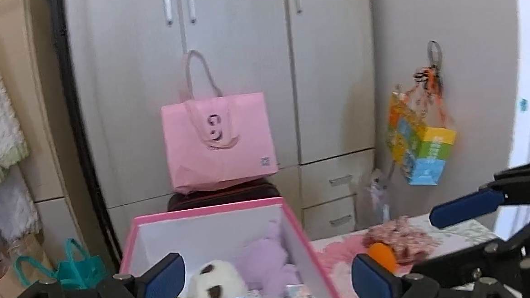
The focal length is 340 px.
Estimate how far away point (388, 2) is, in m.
1.061
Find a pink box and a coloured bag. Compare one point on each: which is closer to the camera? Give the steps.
Pink box: pixel (206, 234), depth ≈ 45.8 cm
Coloured bag: pixel (219, 144), depth ≈ 98.6 cm
Comparison: 45.8 < 98.6
Answer: pink box
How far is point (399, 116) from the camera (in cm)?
100.7
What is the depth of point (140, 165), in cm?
104.6
